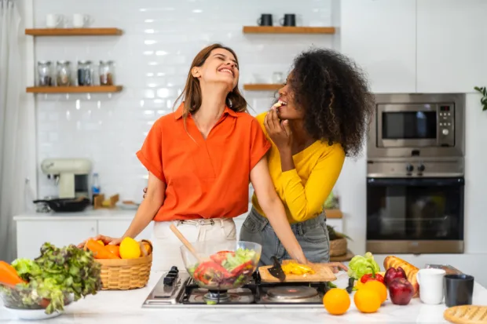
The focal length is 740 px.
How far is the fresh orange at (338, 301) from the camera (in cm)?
213.0
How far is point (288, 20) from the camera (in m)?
4.950
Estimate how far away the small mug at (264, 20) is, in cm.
498.0
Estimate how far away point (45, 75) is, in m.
4.930
